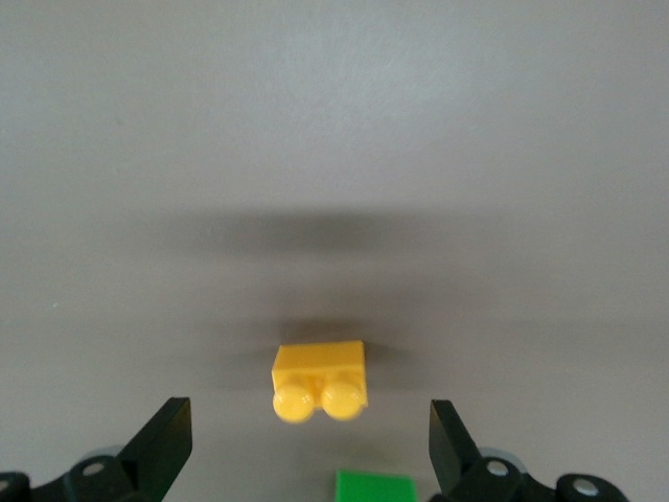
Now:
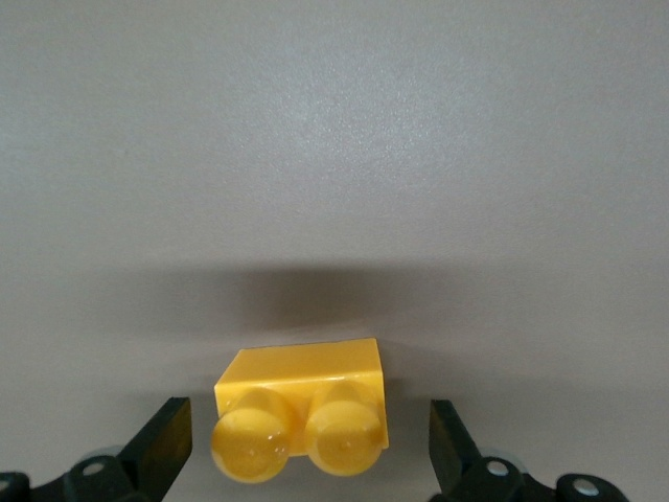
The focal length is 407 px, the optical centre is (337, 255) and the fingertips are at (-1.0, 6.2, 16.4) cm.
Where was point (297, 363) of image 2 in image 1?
[315, 357]
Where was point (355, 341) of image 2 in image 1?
[349, 342]
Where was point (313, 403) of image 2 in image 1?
[325, 381]
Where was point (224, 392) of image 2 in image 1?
[276, 375]
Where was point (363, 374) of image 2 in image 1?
[353, 366]
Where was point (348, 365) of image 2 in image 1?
[345, 360]
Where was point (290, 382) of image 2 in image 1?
[312, 369]
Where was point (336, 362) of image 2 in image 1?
[337, 357]
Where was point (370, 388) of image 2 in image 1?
[357, 374]
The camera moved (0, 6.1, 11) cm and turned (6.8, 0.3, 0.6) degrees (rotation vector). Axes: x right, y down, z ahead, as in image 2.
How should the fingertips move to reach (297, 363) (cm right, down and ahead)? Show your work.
In image 1: (315, 357)
Lens distortion: small
Without the rotation = (315, 357) rotated by (-6.8, -0.3, -0.6) degrees = (313, 410)
Shift in y = 410 − 363 = 47 px
Pixels from centre = 410 − 255 = 155 px
Depth = (focal length × move down − pixels from centre × move ahead) / shift = (407 × 6.1 − 155 × 11) / 47 = (2482.7 − 1705) / 47 = 777.7 / 47 = 16.5 cm
Right of the camera = (x − centre x) × depth / focal length = (297 − 337) × 16.5 / 407 = -1.6 cm
Down from the camera = (y − centre y) × depth / focal length = (363 − 255) × 16.5 / 407 = 4.4 cm
From the fingertips = (right, down, depth) − fingertips = (-1.6, 4.4, 16.5) − (-1.0, 6.2, 16.4) = (-0.6, -1.8, 0.1) cm
Between the fingers? maybe
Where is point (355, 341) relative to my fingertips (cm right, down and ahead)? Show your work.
In image 1: (349, 342)
Lens distortion: small
Without the rotation = (349, 342) rotated by (-6.8, -0.3, -0.6) degrees = (348, 394)
Shift in y = 394 − 341 = 53 px
Pixels from centre = 394 − 255 = 139 px
Depth = (focal length × move down − pixels from centre × move ahead) / shift = (407 × 6.1 − 139 × 11) / 53 = (2482.7 − 1529) / 53 = 953.7 / 53 = 18.0 cm
Right of the camera = (x − centre x) × depth / focal length = (355 − 337) × 18.0 / 407 = 0.8 cm
Down from the camera = (y − centre y) × depth / focal length = (341 − 255) × 18.0 / 407 = 3.8 cm
From the fingertips = (right, down, depth) − fingertips = (0.8, 3.8, 18.0) − (-1.0, 6.2, 16.4) = (1.8, -2.4, 1.6) cm
Between the fingers? no
